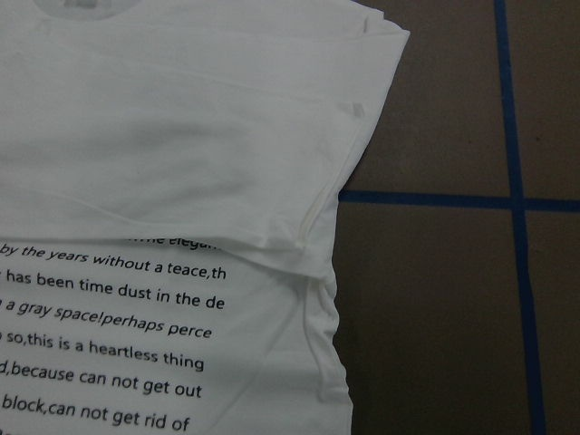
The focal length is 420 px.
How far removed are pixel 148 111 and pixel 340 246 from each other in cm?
19.6

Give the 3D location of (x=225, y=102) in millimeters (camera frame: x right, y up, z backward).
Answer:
(-55, 95, -353)

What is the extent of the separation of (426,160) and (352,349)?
0.157 meters

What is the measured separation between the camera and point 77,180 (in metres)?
0.332

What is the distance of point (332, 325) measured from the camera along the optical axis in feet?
0.944

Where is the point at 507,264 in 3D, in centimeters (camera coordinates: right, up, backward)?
(15.9, -3.5, -30.8)

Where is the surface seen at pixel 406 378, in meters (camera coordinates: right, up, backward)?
(0.079, -0.111, -0.287)

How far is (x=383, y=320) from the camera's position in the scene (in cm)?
29.9

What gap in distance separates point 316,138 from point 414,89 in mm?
95

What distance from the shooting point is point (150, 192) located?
0.326 m

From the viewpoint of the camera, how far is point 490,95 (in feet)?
1.146

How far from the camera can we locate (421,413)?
0.921 feet

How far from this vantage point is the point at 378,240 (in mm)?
316

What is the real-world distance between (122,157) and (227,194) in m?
0.092

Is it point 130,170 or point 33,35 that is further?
point 33,35

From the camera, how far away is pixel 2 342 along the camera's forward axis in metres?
0.297

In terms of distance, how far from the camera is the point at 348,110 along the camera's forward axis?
0.346 m

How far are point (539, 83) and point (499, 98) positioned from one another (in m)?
0.038

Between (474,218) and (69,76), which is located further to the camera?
(69,76)

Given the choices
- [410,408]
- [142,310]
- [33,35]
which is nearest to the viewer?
[410,408]

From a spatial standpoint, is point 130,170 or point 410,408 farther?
point 130,170

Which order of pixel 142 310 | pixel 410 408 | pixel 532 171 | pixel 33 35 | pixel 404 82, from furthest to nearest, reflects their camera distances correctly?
1. pixel 33 35
2. pixel 404 82
3. pixel 532 171
4. pixel 142 310
5. pixel 410 408

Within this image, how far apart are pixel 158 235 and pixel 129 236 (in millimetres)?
22
